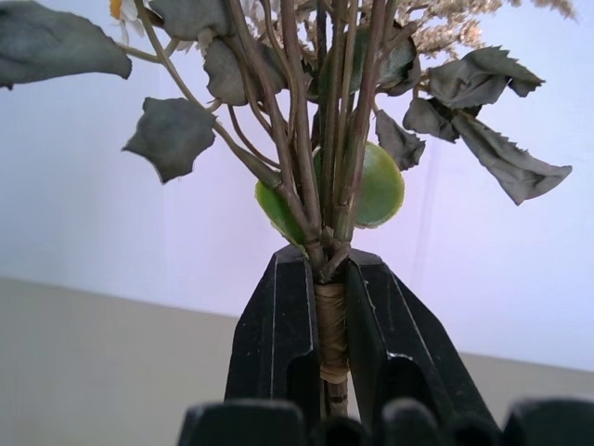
Q1. Can you tell how far the bushy bouquet at pixel (325, 139) is from the camera? (Unit: inches) Answer in a sentence.
A1. The distance between the camera and the bushy bouquet at pixel (325, 139) comes out to 3.6 in.

Q2. Could you check which is nearer to the camera, the spot at pixel (500, 241) or the spot at pixel (331, 296)? Answer in a sentence.
A2. The nearer to the camera, of the spot at pixel (500, 241) and the spot at pixel (331, 296), is the spot at pixel (331, 296).

Q3. Depth to the spot at pixel (497, 66), please. (Unit: inches) Answer in a sentence.
A3. From where the picture was taken, the spot at pixel (497, 66) is about 4.1 in away.

